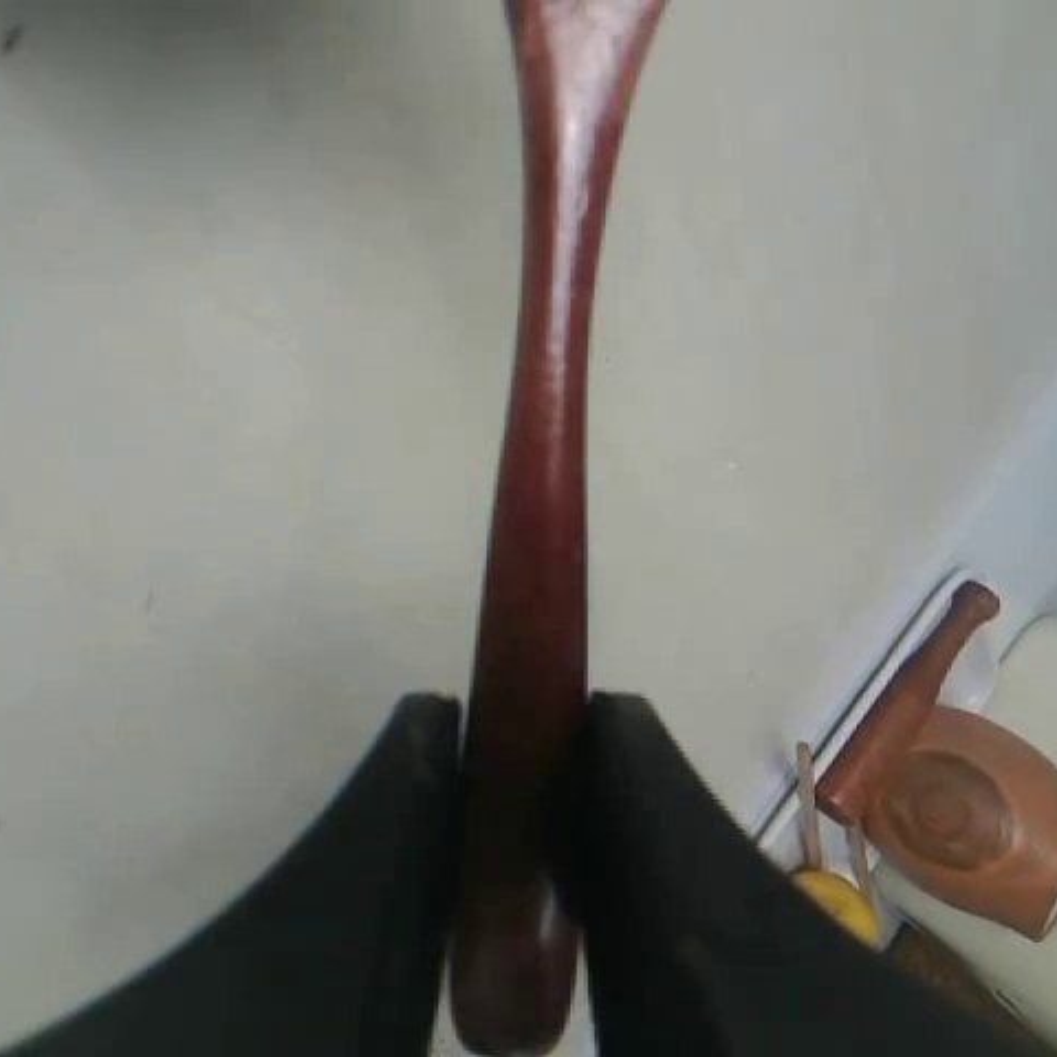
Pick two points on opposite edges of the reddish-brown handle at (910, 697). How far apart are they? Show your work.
Actual size: about 14.3 cm
Endpoints: (831, 814), (984, 588)
Apparent size = sqrt((984 - 831)^2 + (814 - 588)^2) = 273 px
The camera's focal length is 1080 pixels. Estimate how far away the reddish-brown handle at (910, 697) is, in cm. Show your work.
Distance from the camera = focal length * actual size / apparent size = 1080 * 14.3 / 273 = 56.6 cm
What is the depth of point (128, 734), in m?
0.247
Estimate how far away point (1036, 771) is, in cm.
62.7
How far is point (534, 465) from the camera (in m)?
0.107
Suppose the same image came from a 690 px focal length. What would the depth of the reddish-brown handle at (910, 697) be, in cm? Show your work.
Distance from the camera = focal length * actual size / apparent size = 690 * 14.3 / 273 = 36.1 cm
